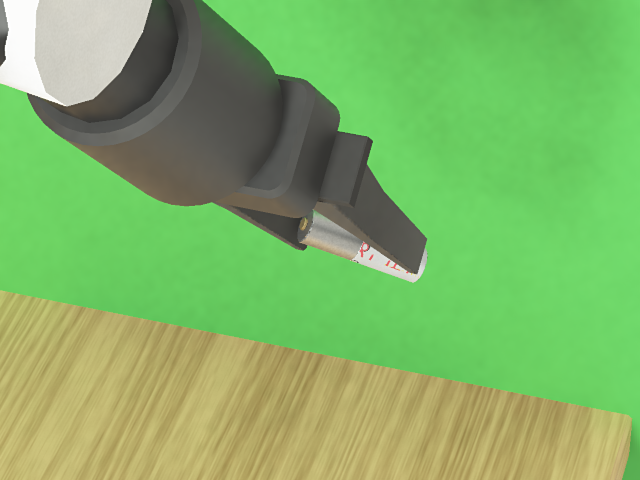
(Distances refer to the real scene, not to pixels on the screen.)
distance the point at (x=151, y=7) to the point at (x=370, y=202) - 17.1 centimetres
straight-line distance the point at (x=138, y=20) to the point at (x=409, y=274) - 28.3 centimetres
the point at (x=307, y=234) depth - 94.4 centimetres
